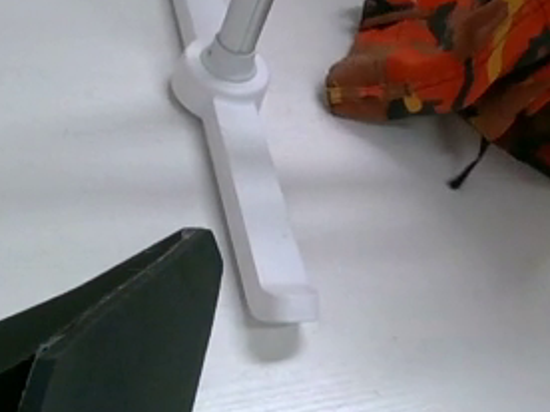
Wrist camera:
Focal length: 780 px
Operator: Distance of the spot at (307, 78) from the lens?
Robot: About 56.2 centimeters.
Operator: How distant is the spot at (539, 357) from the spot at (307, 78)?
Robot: About 25.1 centimeters.
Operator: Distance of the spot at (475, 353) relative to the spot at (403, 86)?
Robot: About 18.0 centimeters.
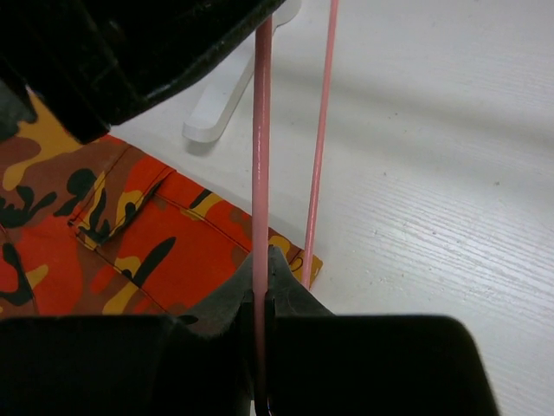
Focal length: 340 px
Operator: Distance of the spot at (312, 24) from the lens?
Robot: About 36.0 centimeters.
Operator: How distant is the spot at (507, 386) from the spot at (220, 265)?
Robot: About 21.6 centimeters.
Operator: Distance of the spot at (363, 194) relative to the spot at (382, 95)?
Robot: About 9.9 centimeters.
